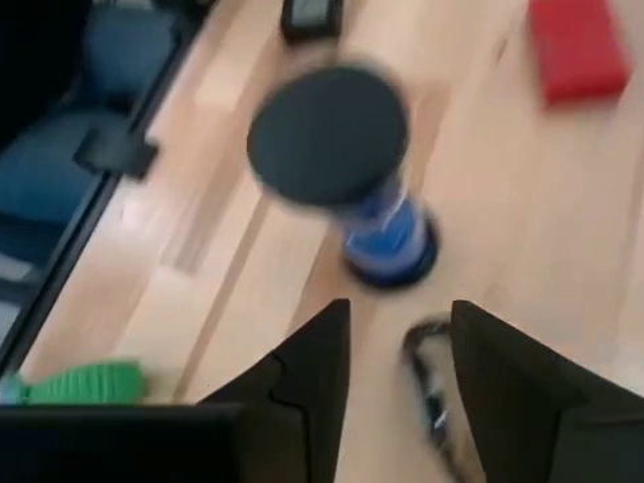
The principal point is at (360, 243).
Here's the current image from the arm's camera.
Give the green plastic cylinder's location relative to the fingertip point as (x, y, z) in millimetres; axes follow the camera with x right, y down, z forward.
(-137, 42, 80)
